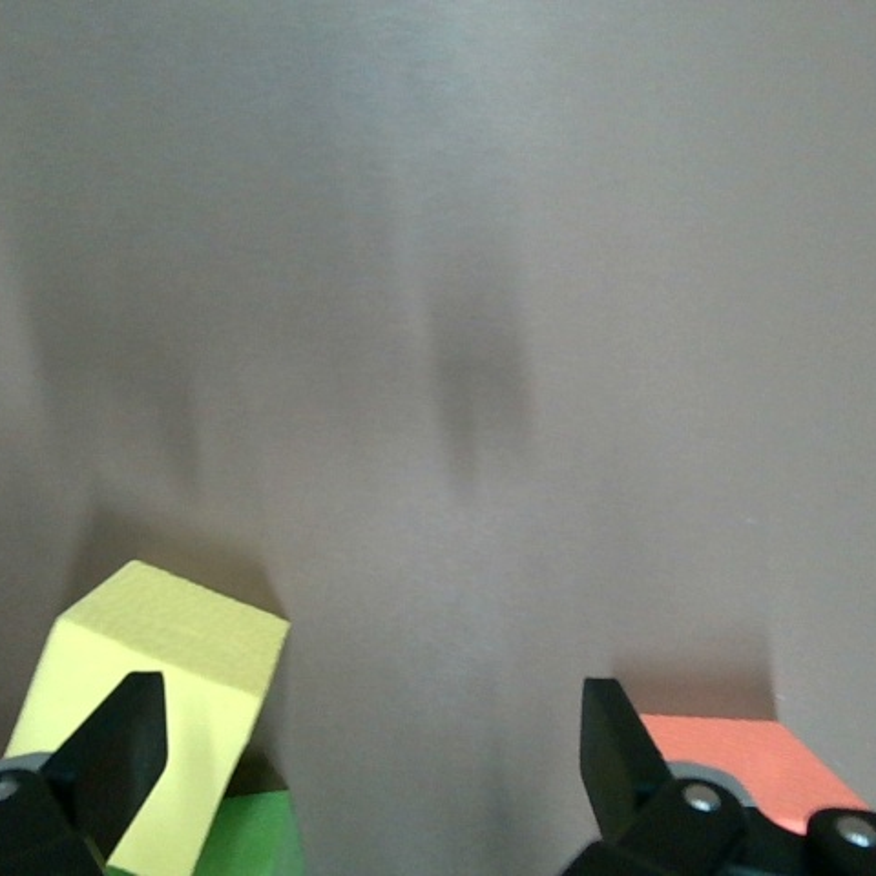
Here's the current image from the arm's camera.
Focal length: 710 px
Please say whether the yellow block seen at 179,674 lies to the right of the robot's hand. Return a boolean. False
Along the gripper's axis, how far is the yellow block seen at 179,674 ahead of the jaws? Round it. 0.02 metres
